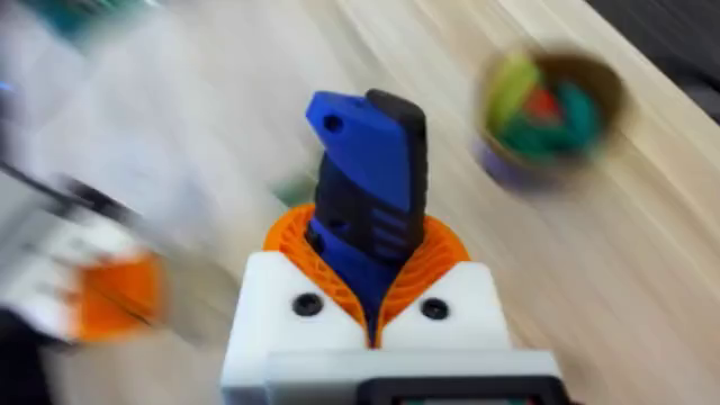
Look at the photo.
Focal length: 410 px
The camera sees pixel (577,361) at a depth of 39.8 cm.
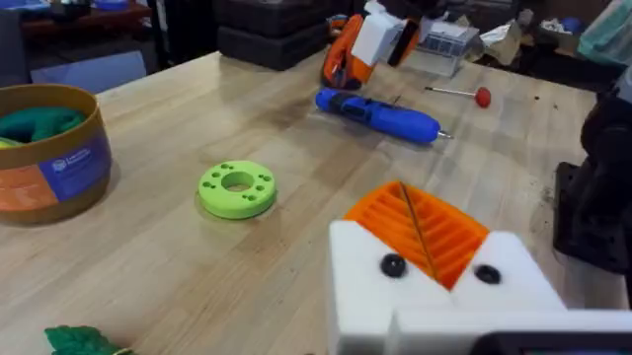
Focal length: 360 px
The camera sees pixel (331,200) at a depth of 43.6 cm.
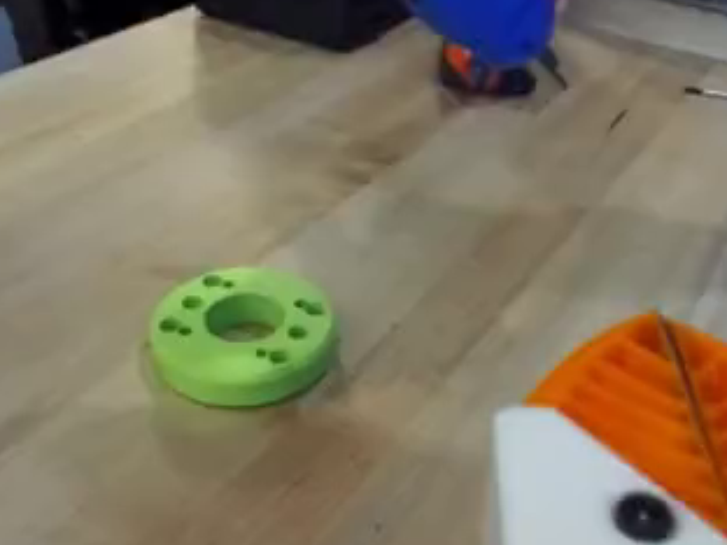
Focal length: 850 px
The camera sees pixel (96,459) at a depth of 37.3 cm.
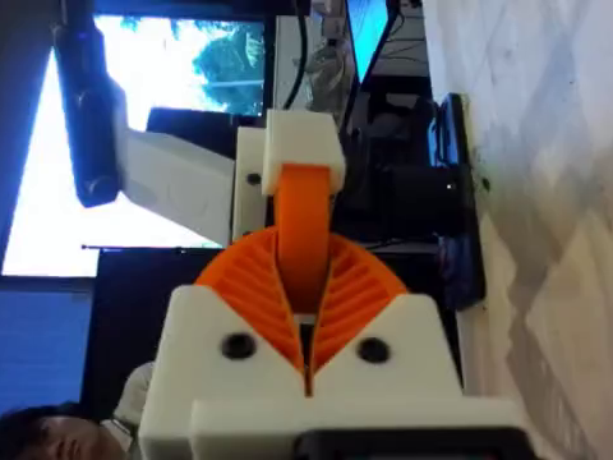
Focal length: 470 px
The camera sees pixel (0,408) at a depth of 217.6 cm.
